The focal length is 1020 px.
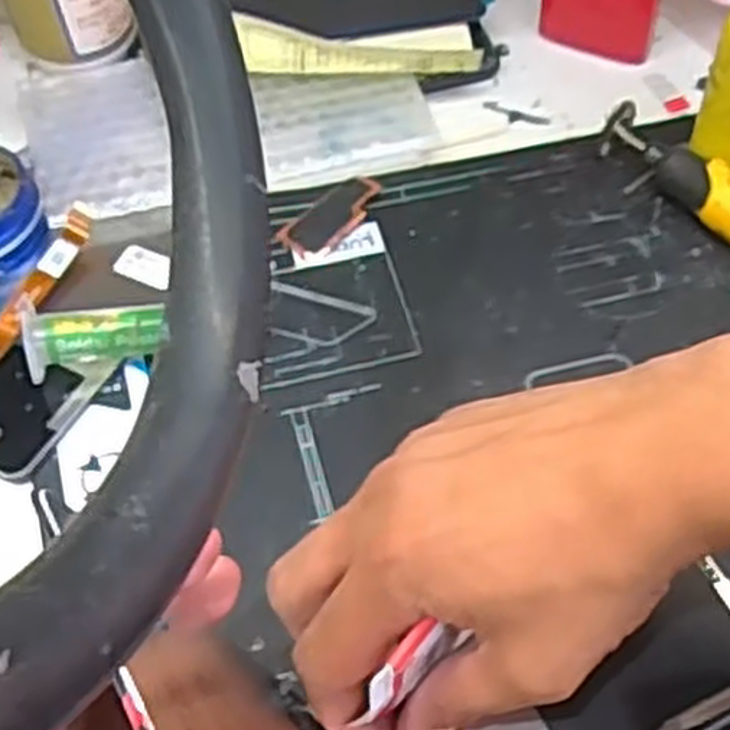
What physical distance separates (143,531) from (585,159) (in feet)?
1.252

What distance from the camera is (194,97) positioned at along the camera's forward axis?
188mm

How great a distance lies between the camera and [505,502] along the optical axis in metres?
0.271

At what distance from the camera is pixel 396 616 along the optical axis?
0.916 feet

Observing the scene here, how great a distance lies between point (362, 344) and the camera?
428mm

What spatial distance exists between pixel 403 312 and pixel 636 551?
0.200m

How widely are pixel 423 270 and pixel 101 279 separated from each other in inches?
5.23

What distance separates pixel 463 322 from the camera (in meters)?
0.431

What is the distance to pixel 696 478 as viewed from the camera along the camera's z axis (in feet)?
0.823

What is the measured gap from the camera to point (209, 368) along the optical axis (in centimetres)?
16.6

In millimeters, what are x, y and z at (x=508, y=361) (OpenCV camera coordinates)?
(59, -1, 418)

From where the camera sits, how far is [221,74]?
190 millimetres

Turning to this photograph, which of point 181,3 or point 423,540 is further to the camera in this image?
point 423,540

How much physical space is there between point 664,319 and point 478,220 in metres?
0.093

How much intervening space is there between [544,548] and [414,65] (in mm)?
285

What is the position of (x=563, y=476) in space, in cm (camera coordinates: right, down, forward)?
(5.3, 3.0, 26.8)

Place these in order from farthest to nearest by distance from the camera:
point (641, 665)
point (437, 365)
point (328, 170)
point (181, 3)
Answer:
point (328, 170) → point (437, 365) → point (641, 665) → point (181, 3)

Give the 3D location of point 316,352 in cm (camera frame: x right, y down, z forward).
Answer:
(-1.8, -0.3, 42.5)

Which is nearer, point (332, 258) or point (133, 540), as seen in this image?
point (133, 540)

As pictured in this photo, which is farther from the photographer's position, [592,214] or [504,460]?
[592,214]

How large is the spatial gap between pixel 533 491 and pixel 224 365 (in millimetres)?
127

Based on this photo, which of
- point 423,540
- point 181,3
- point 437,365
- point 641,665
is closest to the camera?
point 181,3

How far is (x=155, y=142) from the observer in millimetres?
473
